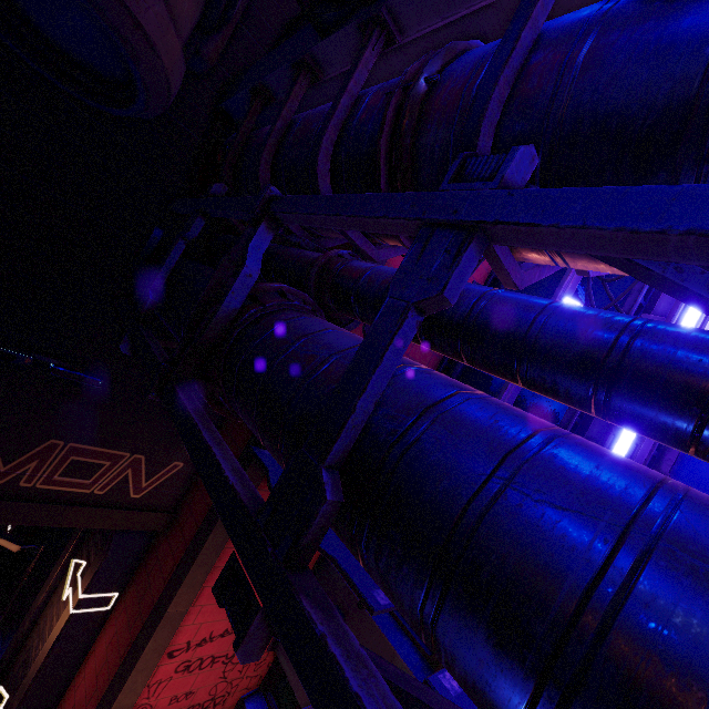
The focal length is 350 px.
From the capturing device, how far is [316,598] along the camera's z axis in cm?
166

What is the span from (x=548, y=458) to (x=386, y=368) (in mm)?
859

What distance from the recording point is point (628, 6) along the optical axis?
6.40 feet

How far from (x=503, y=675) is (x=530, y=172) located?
2.29 m

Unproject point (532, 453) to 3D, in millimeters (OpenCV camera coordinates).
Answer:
(827, 461, 1648)

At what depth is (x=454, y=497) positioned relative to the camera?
161 centimetres

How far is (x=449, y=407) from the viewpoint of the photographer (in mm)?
2020

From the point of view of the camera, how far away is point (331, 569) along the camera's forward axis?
9.93 meters

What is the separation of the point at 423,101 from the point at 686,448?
3027mm

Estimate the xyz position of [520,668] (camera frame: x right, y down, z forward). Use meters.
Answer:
(0.59, 1.12, 1.27)

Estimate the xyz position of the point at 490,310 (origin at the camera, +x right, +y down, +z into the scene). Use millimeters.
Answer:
(1033, -333, 2697)

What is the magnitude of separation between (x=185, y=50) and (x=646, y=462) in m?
10.9

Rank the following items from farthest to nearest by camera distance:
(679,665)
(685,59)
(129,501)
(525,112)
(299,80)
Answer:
(129,501)
(299,80)
(525,112)
(685,59)
(679,665)

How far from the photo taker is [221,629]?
8789mm

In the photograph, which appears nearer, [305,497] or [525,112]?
[305,497]

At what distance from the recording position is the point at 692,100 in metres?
1.66

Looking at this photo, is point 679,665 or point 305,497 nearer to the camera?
point 679,665

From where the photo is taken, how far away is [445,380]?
239cm

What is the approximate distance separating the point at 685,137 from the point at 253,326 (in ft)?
10.9

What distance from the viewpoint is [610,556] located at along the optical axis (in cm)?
125

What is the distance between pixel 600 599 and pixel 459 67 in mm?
3462

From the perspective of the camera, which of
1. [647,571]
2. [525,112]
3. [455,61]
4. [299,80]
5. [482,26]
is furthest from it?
[299,80]

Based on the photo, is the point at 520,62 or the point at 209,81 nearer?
the point at 520,62
